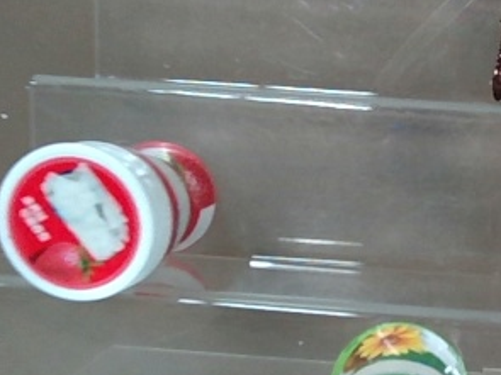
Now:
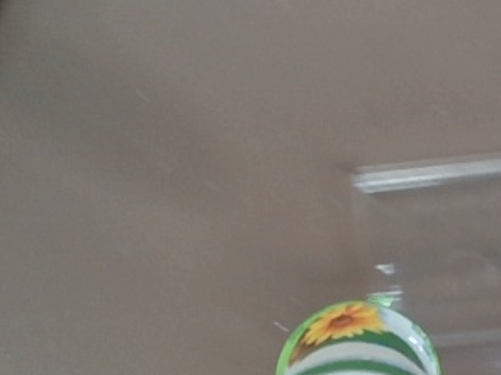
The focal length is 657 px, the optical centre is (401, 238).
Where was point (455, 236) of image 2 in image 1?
[211, 28]
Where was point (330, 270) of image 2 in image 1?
[60, 41]
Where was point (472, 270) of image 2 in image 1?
[224, 73]
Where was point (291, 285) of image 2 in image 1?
[11, 51]
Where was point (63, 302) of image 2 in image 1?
out of view
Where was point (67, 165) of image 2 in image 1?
out of view
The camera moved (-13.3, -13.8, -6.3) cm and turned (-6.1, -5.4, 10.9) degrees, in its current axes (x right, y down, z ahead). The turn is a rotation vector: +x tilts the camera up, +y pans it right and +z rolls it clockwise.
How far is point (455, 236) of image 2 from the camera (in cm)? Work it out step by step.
Same point in image 1: (211, 28)
Lens distortion: small
With the camera's turn undone = (211, 28) rotated by (6.1, 5.4, -10.9) degrees = (227, -10)
Parallax in y = -10 - 236 = -246 px
Pixels from centre = -10 - 238 = -248 px
Depth = (focal length · move down - pixels from centre · move ahead) / parallax = (657 · (-13.8) - (-248) · (-6.3)) / (-246) = (-9066.6 - 1562.4) / (-246) = -10629 / (-246) = 43.2 cm
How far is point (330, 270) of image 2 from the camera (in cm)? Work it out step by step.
Same point in image 1: (60, 41)
Lens distortion: small
With the camera's turn undone = (60, 41) rotated by (6.1, 5.4, -10.9) degrees = (89, 36)
Parallax in x = 89 - 330 = -241 px
Pixels from centre = 89 - 401 = -312 px
Depth = (focal length · move right - pixels from centre · move ahead) / parallax = (657 · (-13.3) - (-312) · (-6.3)) / (-241) = (-8738.1 - 1965.6) / (-241) = -10703.7 / (-241) = 44.4 cm
